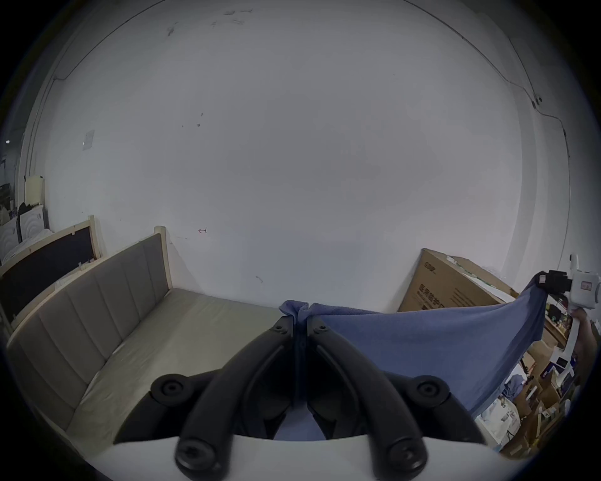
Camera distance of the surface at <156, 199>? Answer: 30.1in.
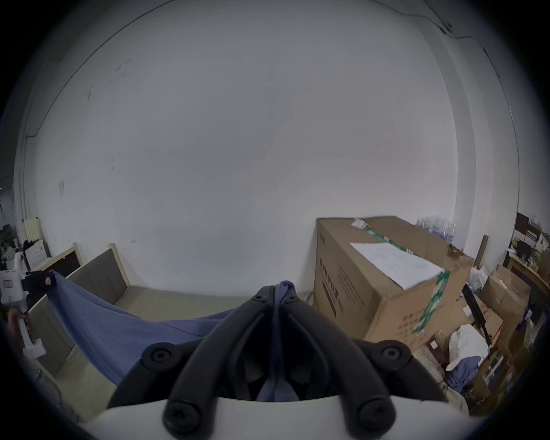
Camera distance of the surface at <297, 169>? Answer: 31.3in.
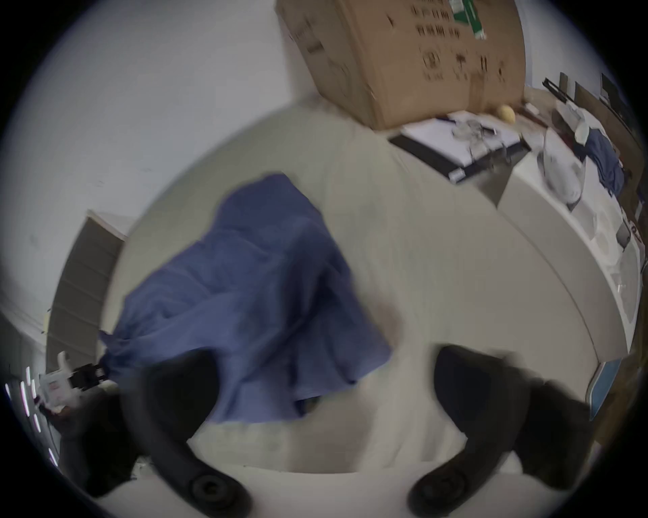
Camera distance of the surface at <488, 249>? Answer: 6.1in.
